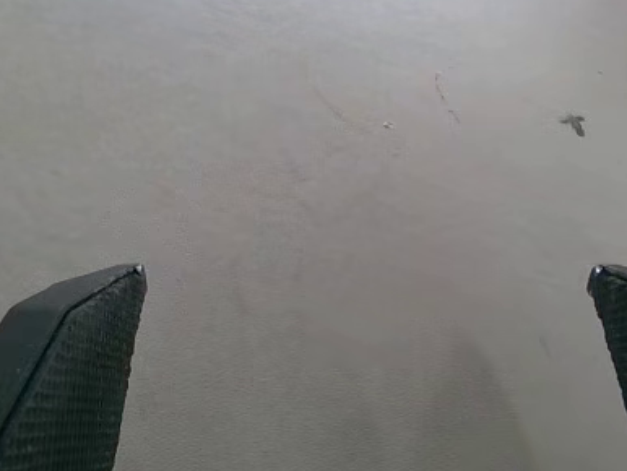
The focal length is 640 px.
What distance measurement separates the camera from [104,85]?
171 millimetres

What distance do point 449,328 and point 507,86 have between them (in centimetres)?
8.7

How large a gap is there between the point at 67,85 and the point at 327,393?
0.109 metres

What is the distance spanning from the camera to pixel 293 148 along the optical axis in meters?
0.162

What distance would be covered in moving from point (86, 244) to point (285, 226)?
0.142 feet

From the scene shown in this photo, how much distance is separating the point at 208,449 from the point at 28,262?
5.7cm

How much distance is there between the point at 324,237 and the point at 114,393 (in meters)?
0.068

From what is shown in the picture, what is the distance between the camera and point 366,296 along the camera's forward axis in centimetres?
13.5

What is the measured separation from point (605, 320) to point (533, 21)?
0.461 feet

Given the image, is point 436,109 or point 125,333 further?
point 436,109

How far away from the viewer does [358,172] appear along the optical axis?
15.8 cm

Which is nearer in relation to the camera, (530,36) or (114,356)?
(114,356)

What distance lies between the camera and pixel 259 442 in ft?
0.371

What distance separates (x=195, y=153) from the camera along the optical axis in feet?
0.518

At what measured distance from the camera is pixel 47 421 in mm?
66

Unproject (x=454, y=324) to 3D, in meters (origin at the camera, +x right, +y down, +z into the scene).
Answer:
(0.029, 0.018, 0.131)

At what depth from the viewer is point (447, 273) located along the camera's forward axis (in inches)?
5.51

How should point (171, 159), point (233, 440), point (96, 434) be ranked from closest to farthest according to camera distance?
point (96, 434) → point (233, 440) → point (171, 159)

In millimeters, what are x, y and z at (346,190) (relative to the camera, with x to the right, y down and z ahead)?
(8, -11, 154)

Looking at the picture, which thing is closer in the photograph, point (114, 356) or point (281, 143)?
point (114, 356)

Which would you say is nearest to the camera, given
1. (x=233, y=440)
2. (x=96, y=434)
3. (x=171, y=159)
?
(x=96, y=434)

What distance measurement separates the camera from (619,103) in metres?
0.184

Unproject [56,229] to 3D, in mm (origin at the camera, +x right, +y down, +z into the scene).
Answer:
(-56, -1, 140)
